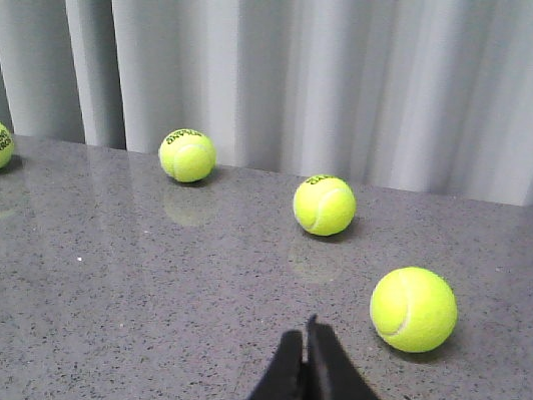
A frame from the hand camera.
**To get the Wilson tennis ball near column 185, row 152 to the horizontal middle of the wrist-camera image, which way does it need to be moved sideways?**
right

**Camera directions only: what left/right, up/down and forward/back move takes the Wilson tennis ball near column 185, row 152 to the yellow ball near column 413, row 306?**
22.3cm right, then 15.0cm down, then 22.9cm back

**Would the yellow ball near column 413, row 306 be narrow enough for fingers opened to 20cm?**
yes

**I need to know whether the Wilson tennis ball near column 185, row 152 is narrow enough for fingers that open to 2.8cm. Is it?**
no

